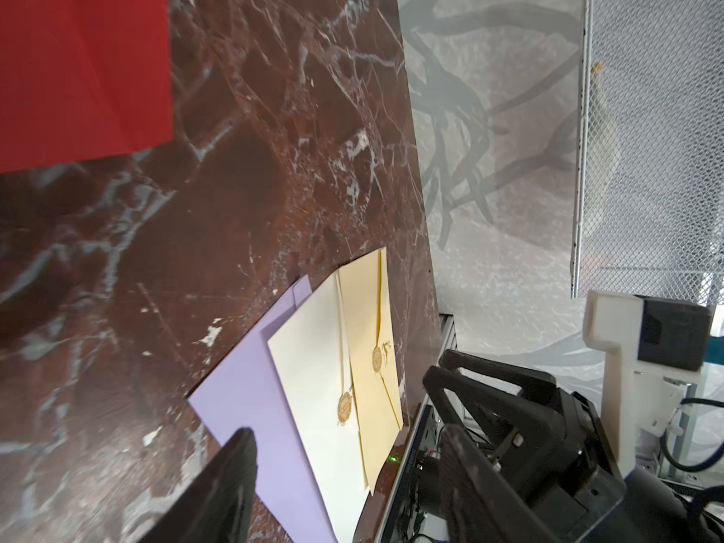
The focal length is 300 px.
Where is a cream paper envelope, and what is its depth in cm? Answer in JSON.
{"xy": [364, 283], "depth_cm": 31.7}
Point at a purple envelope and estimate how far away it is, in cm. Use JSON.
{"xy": [240, 398], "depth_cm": 18.3}
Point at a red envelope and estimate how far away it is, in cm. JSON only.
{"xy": [44, 78], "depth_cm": 11.0}
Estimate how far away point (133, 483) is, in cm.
13.5
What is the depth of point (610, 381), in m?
0.171
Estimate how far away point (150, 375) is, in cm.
14.1
